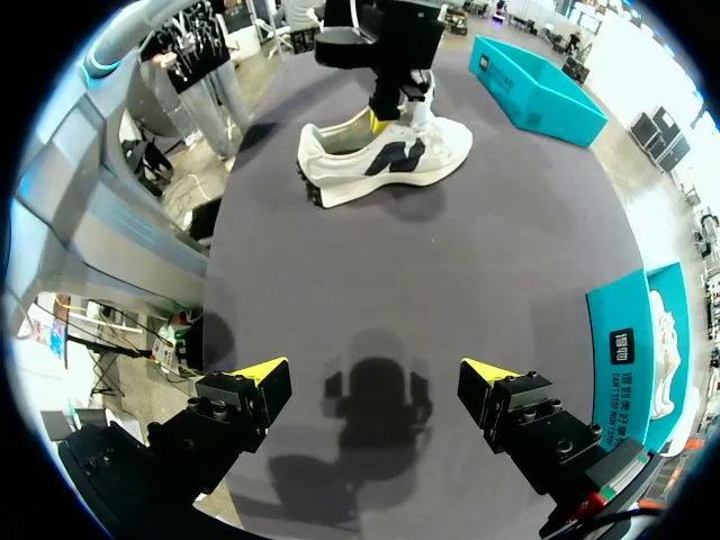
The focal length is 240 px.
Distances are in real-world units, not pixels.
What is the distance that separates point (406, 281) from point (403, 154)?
17.4cm

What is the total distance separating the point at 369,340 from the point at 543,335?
260 millimetres

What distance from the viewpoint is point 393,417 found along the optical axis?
26.0 centimetres

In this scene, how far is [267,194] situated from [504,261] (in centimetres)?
40.1

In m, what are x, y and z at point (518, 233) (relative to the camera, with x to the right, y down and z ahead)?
(0.230, -0.070, 0.329)

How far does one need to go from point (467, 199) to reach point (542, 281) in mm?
180

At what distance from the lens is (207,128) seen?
100.1 cm

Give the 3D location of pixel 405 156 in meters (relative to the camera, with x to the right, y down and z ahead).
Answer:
(0.041, -0.165, 0.295)

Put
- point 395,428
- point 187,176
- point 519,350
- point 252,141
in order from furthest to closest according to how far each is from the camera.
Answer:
point 187,176 → point 252,141 → point 519,350 → point 395,428

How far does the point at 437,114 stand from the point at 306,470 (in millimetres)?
690

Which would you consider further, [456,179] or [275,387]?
[456,179]

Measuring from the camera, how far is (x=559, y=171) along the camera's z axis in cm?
37.4

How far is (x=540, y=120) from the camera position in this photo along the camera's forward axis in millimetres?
371

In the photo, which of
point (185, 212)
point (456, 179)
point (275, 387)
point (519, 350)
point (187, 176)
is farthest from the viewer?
point (187, 176)

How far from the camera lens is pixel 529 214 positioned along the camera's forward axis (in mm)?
340

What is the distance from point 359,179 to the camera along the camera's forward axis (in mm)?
312

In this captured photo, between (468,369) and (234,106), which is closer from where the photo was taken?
(468,369)

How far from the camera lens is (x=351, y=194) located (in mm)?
336

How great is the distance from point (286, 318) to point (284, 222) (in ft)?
0.493

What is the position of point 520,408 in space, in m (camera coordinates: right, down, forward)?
(0.052, 0.048, 0.064)

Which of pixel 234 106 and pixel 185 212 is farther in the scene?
pixel 185 212

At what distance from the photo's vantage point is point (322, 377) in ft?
0.910

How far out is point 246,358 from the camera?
28.4 centimetres
